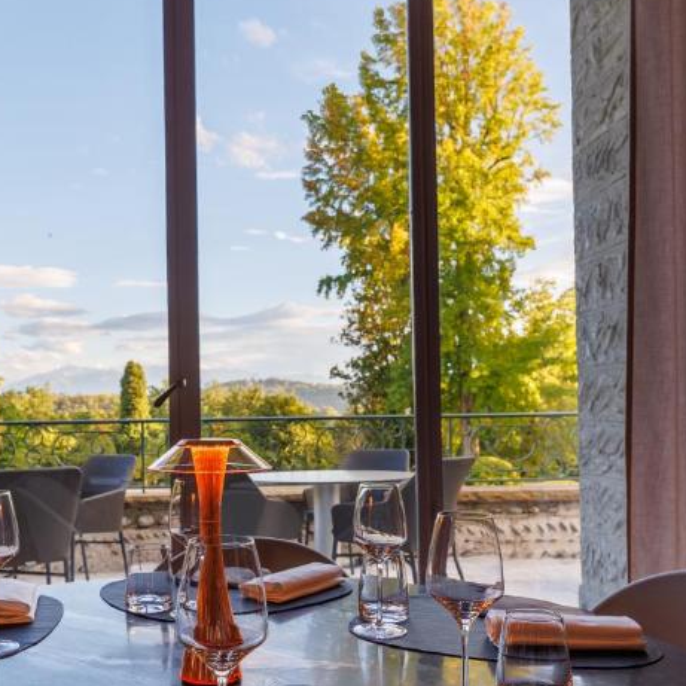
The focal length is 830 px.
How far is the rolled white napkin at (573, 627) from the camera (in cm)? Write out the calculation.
Edges: (485, 624), (645, 636)
Physical size ~ 21.5 cm
Apparent size = sqrt((645 - 485)**2 + (636 - 624)**2) = 160 px
Depth = focal length * physical size / apparent size = 830 * 21.5 / 160 = 111.5 cm
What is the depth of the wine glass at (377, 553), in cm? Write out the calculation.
Edges: (380, 483), (380, 640)
Physical size ~ 23.9 cm
Apparent size = 640 - 483 = 157 px
Depth = focal length * physical size / apparent size = 830 * 23.9 / 157 = 126.4 cm
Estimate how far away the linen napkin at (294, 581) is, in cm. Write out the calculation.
Edges: (245, 595), (343, 573)
Physical size ~ 18.1 cm
Apparent size = sqrt((343 - 245)**2 + (595 - 573)**2) = 100 px
Depth = focal length * physical size / apparent size = 830 * 18.1 / 100 = 150.2 cm
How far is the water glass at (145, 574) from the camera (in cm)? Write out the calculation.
Edges: (162, 542), (162, 619)
Physical size ~ 13.8 cm
Apparent size = 619 - 542 = 77 px
Depth = focal length * physical size / apparent size = 830 * 13.8 / 77 = 148.8 cm
